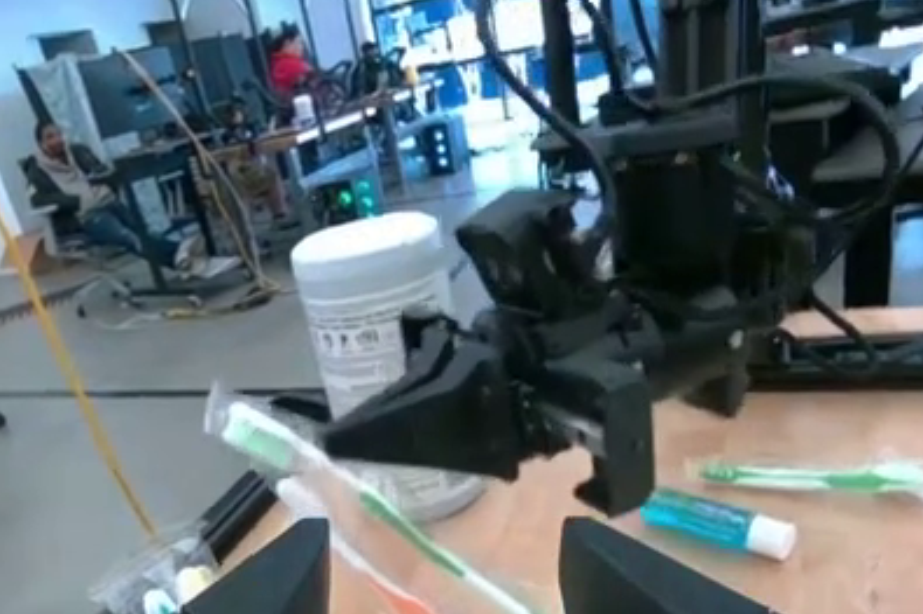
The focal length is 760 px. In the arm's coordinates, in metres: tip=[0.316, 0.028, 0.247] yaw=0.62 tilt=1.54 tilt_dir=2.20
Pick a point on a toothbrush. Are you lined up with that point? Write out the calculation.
Toothbrush: at (253, 435)
Going straight down, the gripper lands: below the picture
Error right in the picture: about -0.070 m
Error up in the picture: about 0.186 m
Picture right, in the arm's axes = (cos(yaw), sin(yaw)) = (cos(0.62), sin(0.62)) = (0.814, 0.581)
Picture up, in the arm's axes = (-sin(yaw), cos(yaw)) = (-0.581, 0.814)
Move = error right * picture right + error up * picture up = -0.070 * (0.814, 0.581) + 0.186 * (-0.581, 0.814) = (-0.165, 0.111) m
Goal = tip + move = (0.316, 0.028) + (-0.165, 0.111) = (0.151, 0.139) m
Distance to move = sqrt((-0.165)^2 + 0.111^2) = 0.199 m
Lined up (within 0.02 m)? 0.199 >= 0.02, so no
